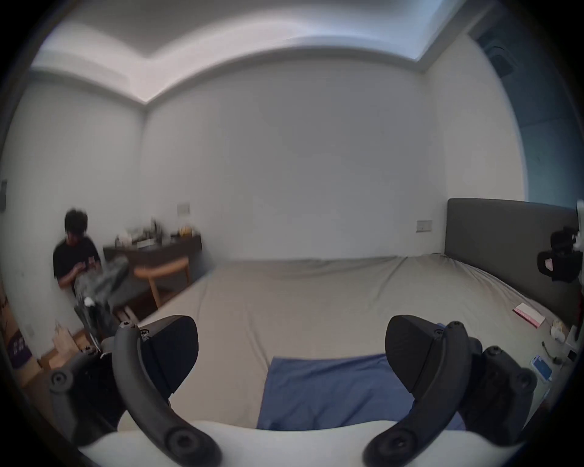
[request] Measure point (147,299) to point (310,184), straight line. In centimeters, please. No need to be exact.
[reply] 218 centimeters.
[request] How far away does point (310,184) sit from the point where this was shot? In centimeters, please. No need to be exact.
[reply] 128 centimeters.
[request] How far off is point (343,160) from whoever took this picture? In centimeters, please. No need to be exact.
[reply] 122 centimeters.
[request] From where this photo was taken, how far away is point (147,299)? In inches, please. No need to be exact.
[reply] 57 inches.
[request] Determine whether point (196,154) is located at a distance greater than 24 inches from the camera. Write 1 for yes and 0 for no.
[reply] 1
